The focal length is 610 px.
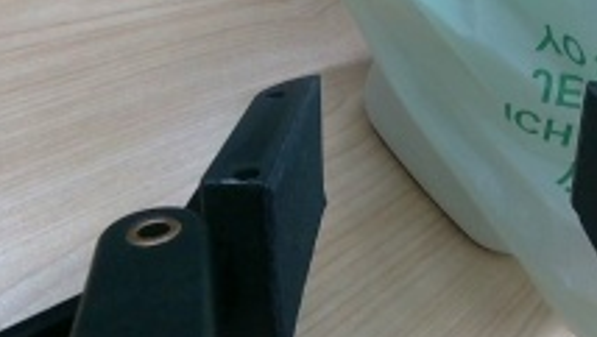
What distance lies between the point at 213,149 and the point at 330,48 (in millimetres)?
79

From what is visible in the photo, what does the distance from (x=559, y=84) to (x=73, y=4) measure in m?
0.20

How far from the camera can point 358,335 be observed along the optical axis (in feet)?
0.70

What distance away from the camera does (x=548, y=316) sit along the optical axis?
22.9 centimetres

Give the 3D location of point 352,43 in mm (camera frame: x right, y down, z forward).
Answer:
(26, -61, 288)

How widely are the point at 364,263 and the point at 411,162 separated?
46 millimetres

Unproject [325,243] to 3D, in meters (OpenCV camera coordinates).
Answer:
(0.011, 0.027, 0.229)

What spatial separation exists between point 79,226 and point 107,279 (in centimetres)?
15.7

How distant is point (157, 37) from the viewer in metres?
0.27

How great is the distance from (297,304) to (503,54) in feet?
0.34

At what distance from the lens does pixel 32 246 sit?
0.21 meters

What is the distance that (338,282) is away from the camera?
22.2cm

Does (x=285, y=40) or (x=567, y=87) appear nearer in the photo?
(x=567, y=87)

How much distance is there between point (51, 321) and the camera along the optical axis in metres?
0.08

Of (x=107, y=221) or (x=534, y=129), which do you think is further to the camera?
(x=107, y=221)

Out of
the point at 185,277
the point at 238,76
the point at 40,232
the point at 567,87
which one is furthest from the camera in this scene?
the point at 238,76

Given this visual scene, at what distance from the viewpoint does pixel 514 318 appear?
22.6cm

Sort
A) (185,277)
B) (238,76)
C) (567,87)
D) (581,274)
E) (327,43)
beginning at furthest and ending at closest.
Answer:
1. (327,43)
2. (238,76)
3. (581,274)
4. (567,87)
5. (185,277)

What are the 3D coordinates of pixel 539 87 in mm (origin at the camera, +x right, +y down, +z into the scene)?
(67, -22, 159)

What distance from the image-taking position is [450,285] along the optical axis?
0.23 meters

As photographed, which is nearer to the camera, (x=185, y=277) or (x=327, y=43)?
(x=185, y=277)

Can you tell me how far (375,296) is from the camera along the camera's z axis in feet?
0.73

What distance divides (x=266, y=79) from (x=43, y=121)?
8.6 cm
